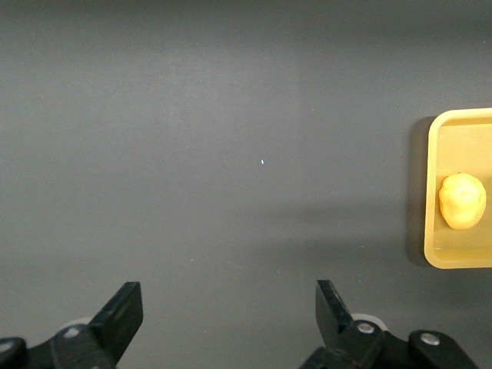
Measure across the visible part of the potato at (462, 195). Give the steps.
Actual size ≈ 9.1 cm
Edge pixels: (462, 173), (462, 229)
Apparent size = 229 − 173 = 56 px
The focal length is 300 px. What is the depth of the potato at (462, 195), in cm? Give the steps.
Depth = focal length × actual size ÷ apparent size = 300 × 9.1 ÷ 56 = 48.8 cm
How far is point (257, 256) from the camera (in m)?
0.540
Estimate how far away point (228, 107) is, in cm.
50.2
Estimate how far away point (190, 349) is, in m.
0.572
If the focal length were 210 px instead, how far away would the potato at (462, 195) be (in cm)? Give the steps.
Depth = focal length × actual size ÷ apparent size = 210 × 9.1 ÷ 56 = 34.1 cm
